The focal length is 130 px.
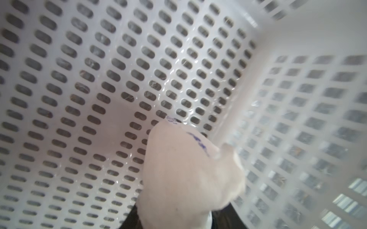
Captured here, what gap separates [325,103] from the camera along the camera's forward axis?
0.08 m

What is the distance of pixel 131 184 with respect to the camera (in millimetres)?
133

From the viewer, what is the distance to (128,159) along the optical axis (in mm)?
126

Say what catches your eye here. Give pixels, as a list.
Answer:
- ice pack (190, 174)

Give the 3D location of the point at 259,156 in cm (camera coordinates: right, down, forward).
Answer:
(6.3, 3.3, 10.5)

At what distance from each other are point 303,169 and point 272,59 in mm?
92

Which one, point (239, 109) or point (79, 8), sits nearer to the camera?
point (79, 8)

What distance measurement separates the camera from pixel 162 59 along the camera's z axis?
113mm

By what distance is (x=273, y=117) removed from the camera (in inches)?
4.11

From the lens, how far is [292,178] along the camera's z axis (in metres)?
0.08

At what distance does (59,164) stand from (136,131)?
71mm

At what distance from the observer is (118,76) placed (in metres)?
0.11

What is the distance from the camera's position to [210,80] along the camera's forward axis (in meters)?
0.12

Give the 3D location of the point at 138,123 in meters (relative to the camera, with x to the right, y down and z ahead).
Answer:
(-0.040, 0.008, 0.119)

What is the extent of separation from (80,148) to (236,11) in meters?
0.18

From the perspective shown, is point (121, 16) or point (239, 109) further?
point (239, 109)

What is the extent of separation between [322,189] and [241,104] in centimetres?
7.9
